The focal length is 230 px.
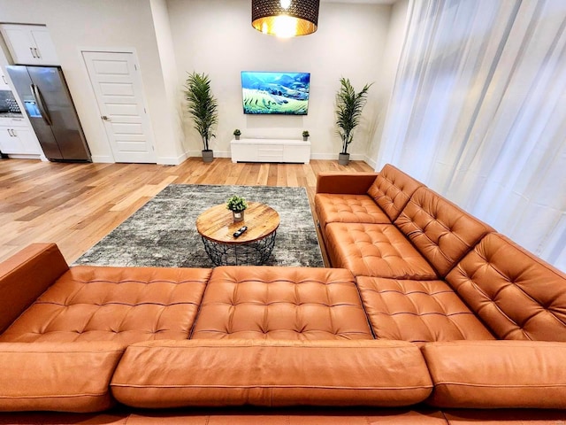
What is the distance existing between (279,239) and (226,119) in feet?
12.3

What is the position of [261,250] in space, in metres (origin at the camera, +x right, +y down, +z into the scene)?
(-0.22, 0.38, 2.35)

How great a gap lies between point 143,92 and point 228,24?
2092mm

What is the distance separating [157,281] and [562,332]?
189 cm

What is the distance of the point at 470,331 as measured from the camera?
112 centimetres

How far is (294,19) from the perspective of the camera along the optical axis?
1886 millimetres

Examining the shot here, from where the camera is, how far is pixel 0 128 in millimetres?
4621

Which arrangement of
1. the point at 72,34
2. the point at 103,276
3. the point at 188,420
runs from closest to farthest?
1. the point at 188,420
2. the point at 103,276
3. the point at 72,34

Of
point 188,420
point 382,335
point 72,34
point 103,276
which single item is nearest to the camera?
point 188,420

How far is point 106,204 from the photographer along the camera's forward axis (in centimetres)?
321

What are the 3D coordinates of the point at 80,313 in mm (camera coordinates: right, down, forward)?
(-1007, 505, 1148)

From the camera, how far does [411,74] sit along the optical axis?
307 cm

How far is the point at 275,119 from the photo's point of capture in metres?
5.17

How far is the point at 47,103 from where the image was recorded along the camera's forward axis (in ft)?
14.1

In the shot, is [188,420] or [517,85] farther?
[517,85]

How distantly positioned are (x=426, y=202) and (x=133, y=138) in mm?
5284

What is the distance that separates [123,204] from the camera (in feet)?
10.6

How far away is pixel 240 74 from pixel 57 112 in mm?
3573

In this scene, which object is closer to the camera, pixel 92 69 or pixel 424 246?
pixel 424 246

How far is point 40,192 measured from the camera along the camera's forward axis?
3467mm

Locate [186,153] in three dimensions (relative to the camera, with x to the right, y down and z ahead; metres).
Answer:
(-2.24, -1.36, 5.32)

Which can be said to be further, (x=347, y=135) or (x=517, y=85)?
(x=347, y=135)

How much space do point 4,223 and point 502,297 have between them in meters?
4.58
